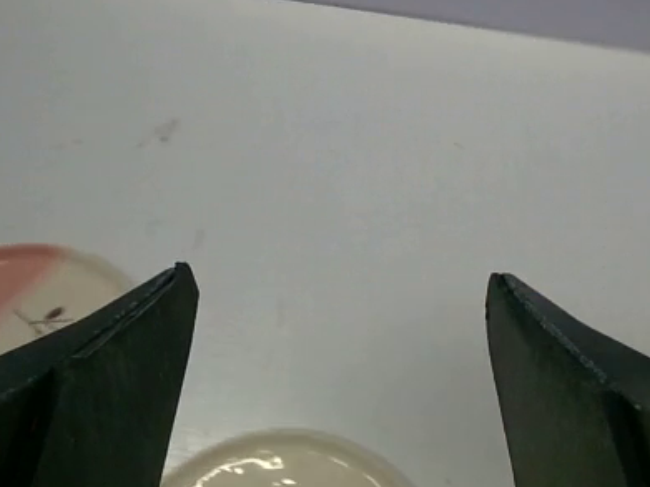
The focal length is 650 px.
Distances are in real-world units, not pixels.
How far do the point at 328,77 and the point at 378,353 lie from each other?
261 millimetres

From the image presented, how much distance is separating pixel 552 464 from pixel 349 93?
506mm

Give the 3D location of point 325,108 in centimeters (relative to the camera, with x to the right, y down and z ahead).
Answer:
(0.0, -11.8, 56.7)

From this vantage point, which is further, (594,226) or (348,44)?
(348,44)

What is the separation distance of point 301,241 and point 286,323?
0.221 feet

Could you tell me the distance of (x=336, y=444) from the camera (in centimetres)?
43.5

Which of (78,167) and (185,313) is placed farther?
(78,167)

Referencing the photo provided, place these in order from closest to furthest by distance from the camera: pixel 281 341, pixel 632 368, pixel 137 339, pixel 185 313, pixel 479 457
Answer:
pixel 632 368 → pixel 137 339 → pixel 185 313 → pixel 479 457 → pixel 281 341

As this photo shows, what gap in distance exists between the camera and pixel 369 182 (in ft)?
1.745

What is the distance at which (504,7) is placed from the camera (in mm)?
595

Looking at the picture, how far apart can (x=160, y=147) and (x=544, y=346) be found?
1.601ft

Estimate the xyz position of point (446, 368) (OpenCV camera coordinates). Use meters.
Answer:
(0.086, 0.088, 0.459)

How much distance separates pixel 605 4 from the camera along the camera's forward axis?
0.574 metres

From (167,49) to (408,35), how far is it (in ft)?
0.741

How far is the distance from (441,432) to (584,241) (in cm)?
19.4

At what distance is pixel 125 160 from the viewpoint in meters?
0.541

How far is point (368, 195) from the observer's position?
0.527 meters

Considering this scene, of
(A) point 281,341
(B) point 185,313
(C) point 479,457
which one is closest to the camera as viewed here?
(B) point 185,313

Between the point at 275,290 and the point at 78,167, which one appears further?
the point at 78,167

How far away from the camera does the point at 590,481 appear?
8.1 centimetres

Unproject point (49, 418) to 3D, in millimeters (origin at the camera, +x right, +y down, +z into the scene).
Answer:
(-35, 22, 86)

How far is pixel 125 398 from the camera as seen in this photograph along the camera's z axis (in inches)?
4.41

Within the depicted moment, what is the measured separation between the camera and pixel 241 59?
0.594 meters
